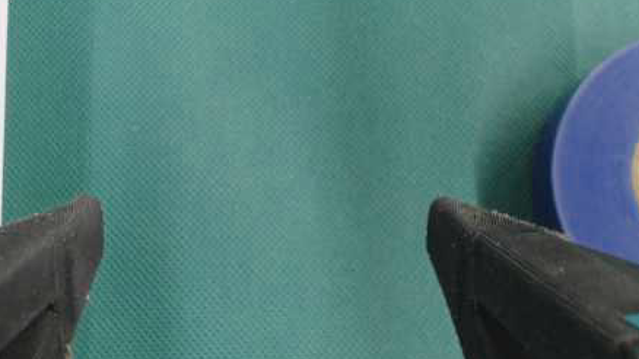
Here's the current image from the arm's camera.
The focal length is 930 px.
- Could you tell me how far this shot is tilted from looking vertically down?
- 13 deg.
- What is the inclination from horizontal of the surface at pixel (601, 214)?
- 1 deg.
